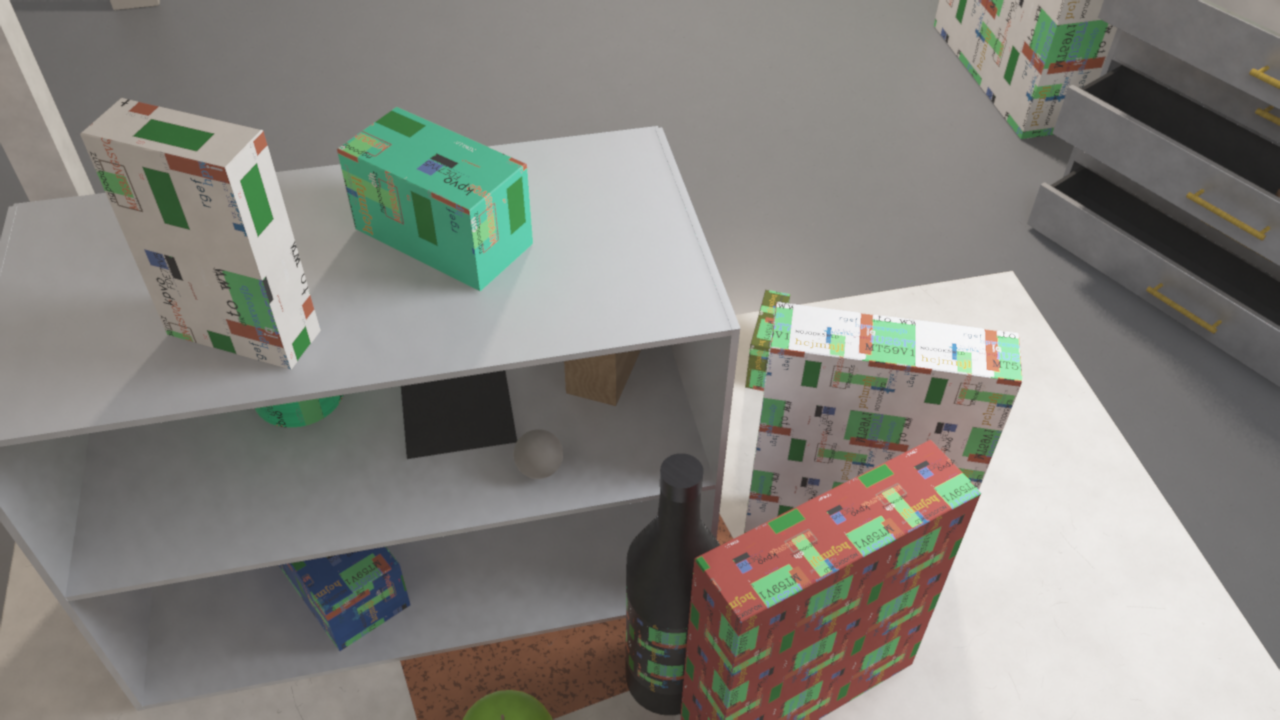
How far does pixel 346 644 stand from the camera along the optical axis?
0.993m

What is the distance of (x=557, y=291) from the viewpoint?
791 mm

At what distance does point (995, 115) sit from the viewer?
2656 mm

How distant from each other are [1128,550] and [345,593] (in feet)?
2.426

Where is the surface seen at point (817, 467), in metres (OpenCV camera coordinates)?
(0.157, 0.095, 0.982)

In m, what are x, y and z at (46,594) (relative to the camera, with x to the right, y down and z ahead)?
(-0.553, 0.218, 1.036)

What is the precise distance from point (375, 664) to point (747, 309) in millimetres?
1344

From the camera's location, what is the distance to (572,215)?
2.781 feet

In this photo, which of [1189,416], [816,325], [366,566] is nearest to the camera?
[816,325]

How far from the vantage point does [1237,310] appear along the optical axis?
2059mm

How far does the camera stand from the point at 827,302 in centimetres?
131.1

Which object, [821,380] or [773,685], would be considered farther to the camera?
[821,380]

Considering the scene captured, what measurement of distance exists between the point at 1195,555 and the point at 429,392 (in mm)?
749

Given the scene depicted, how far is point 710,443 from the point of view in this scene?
0.896 meters

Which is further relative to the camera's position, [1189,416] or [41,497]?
[1189,416]

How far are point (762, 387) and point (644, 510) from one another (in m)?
0.207

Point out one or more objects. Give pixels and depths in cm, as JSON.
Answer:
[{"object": "bottle", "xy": [664, 587], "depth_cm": 82.1}]

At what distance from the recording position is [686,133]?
8.506 ft
